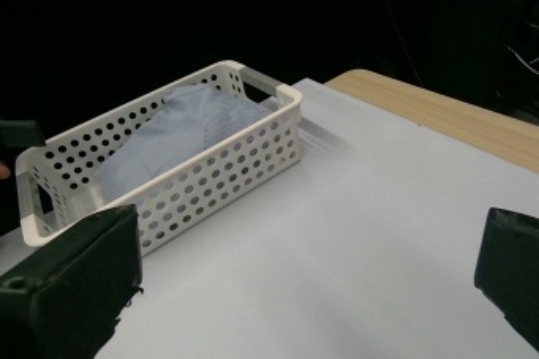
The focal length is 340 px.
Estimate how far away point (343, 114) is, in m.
0.430
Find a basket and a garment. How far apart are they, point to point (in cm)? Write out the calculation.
Basket: pixel (211, 179), depth ≈ 31.8 cm
Garment: pixel (204, 114), depth ≈ 35.6 cm
Offset across the image ≈ 7.0 cm
Depth offset = 35.6 − 31.8 = 3.8 cm
Distance = √(offset across the image² + depth offset²) = √(7.0² + 3.8²) = 8.0 cm
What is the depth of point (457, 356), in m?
0.212
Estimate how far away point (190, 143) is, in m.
0.342
